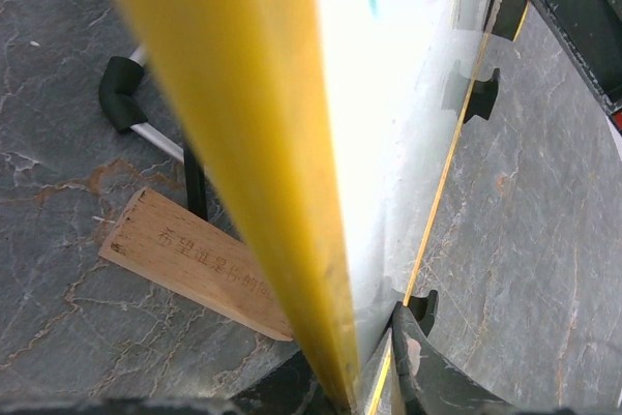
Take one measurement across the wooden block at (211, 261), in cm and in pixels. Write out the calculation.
Real span ~ 2.5 cm
Opposite edges: (193, 299), (225, 234)
Span in pixels = sqrt((225 - 193)**2 + (299 - 234)**2) = 72 px
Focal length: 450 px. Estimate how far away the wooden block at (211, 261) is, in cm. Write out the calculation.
Distance from the camera = focal length * real span / span in pixels = 450 * 2.5 / 72 = 15.6 cm
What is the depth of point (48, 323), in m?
0.136
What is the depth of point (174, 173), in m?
0.167
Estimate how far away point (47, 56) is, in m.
0.142
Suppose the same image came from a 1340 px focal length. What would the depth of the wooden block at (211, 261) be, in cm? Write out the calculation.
Distance from the camera = focal length * real span / span in pixels = 1340 * 2.5 / 72 = 46.5 cm
